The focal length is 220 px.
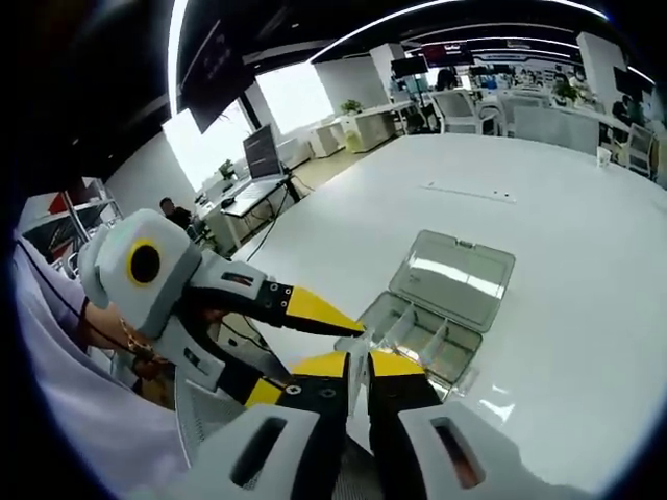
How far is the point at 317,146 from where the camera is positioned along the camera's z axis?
452.2cm

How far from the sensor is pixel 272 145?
790 millimetres

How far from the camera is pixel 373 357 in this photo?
9.8 cm

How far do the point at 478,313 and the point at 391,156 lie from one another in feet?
2.883

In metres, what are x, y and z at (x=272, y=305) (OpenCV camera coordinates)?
(-0.049, 0.033, 0.128)

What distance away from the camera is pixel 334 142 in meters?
4.510

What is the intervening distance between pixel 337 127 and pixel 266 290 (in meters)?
4.969

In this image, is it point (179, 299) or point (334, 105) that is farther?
point (334, 105)

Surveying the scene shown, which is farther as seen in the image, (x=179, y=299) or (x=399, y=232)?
(x=399, y=232)

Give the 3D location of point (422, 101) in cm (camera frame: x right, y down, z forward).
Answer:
(132.8, -279.7, 319.0)

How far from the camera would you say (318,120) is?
4.594m

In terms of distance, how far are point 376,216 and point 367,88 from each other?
245.21 inches

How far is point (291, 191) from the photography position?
1068 millimetres

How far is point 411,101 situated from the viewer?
11.085 ft

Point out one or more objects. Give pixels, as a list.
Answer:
- clear plastic box (425,335)
- thin clear divider (357,348)
- white table (569,199)

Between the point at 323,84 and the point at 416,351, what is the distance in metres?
5.953

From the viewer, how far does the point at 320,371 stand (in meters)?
0.081

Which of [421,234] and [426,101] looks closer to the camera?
[421,234]
